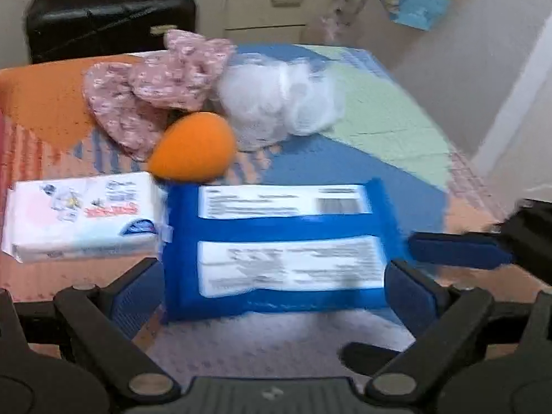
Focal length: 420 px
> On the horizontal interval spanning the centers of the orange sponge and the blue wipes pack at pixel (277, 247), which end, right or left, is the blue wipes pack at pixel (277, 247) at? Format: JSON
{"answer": "right"}
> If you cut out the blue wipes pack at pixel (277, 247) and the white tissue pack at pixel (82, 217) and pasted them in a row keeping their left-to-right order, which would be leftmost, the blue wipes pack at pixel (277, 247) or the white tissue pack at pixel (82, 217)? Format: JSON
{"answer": "the white tissue pack"}
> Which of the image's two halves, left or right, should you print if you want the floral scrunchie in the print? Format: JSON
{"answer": "left"}
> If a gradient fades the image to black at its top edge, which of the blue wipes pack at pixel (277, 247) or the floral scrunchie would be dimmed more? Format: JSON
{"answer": "the floral scrunchie"}
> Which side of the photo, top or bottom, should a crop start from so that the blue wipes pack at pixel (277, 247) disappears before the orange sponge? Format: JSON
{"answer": "bottom"}
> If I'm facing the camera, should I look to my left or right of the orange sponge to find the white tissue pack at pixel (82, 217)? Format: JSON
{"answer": "right"}
